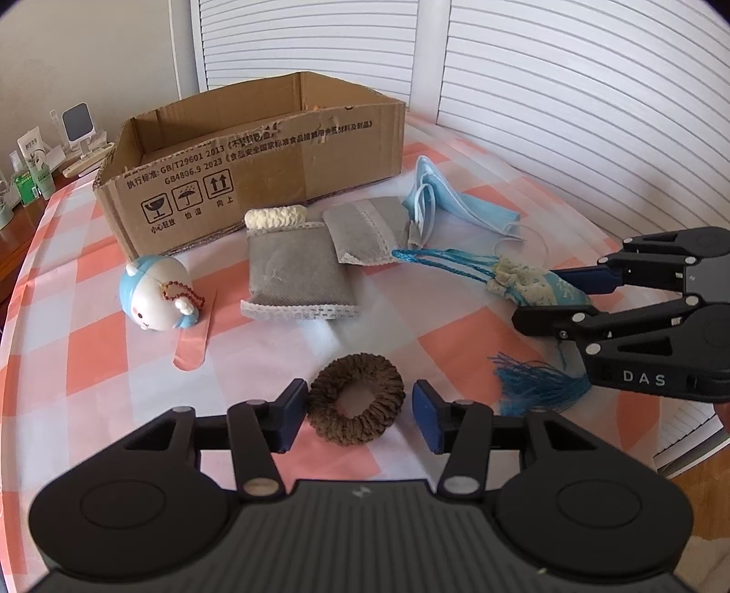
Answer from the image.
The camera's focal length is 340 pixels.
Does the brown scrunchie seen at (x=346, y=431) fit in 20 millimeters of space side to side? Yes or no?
no
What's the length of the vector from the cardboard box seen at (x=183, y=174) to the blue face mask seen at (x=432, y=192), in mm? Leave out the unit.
177
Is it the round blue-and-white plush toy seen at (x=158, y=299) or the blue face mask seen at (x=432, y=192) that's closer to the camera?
round blue-and-white plush toy
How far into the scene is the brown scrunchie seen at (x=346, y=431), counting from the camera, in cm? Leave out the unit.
13.4
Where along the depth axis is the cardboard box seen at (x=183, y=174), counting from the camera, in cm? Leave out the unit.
19.2
